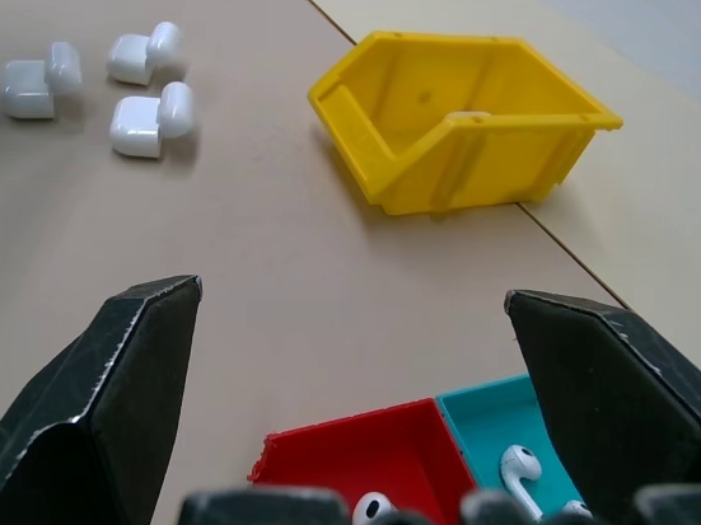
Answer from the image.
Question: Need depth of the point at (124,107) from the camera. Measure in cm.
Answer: 30.3 centimeters.

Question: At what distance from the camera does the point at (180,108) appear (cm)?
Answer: 30.1 centimeters.

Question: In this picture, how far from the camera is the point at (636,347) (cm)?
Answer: 6.8 centimeters.

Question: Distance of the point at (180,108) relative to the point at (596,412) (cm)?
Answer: 29.1 centimeters.

